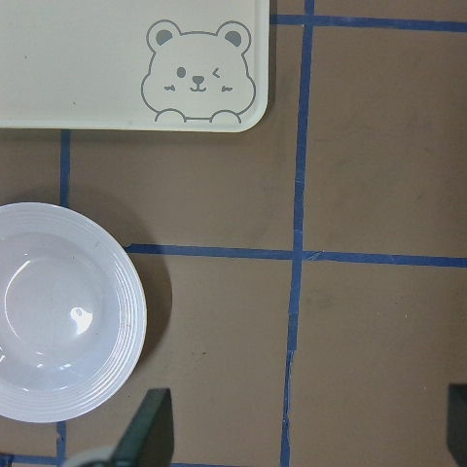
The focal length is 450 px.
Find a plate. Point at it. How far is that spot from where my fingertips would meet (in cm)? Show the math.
Where the fingertips would meet: pixel (307, 399), depth ~ 16.0 cm
Plate: pixel (53, 304), depth ~ 47.5 cm
Ahead = object depth - fingertip depth = 47.5 - 16.0 = 31.5 cm
Right of the fingertips ~ -24.7 cm
Down from the fingertips ~ 1.8 cm
Straight-line distance = sqrt(ahead**2 + right**2 + down**2) = sqrt(31.5**2 + (-24.7)**2 + 1.8**2) = 40.1 cm
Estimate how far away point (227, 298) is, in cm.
47.9
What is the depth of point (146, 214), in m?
0.47
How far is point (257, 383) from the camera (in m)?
0.49
